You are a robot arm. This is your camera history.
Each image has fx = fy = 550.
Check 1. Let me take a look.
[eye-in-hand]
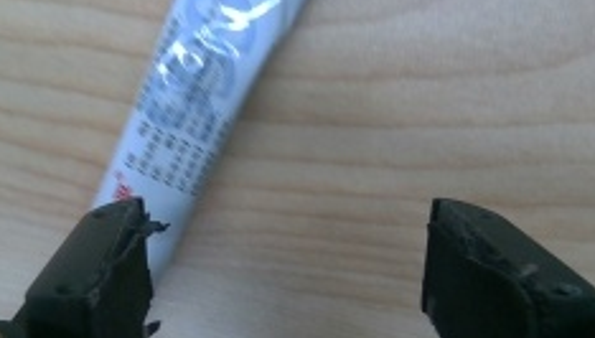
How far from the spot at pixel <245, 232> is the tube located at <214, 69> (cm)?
4.2
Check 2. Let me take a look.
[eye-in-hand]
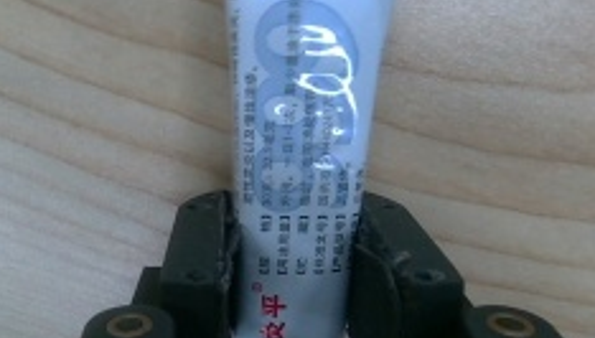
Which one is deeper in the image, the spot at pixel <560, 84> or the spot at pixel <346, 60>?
spot at pixel <560, 84>
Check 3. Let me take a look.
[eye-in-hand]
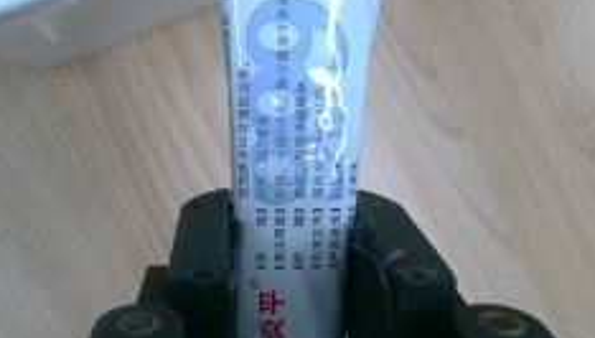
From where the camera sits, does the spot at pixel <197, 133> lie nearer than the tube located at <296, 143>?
Nope.
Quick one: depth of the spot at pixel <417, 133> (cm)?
28.7
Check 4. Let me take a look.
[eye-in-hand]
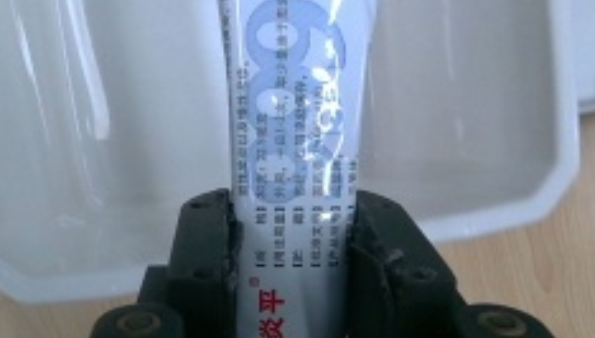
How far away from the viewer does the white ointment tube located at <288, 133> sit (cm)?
8.9
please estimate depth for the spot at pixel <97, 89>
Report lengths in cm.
25.9
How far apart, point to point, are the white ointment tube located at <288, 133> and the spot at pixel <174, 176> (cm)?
18.9
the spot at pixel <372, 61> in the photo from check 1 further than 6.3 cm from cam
Yep.
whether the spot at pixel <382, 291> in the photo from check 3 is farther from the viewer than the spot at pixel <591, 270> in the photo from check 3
Nope.
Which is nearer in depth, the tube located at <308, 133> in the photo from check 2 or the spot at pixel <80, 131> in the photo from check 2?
tube located at <308, 133> in the photo from check 2
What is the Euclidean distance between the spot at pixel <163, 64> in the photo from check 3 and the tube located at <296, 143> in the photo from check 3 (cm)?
19.0
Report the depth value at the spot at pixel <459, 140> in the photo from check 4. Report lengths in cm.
30.1
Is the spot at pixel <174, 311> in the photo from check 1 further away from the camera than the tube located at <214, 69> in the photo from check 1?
Yep.
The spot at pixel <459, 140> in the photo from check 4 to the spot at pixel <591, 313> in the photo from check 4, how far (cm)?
12.8
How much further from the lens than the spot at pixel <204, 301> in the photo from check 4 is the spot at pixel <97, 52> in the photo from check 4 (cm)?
18.4
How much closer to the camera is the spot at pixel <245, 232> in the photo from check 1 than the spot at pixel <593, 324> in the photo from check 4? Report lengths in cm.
18.8
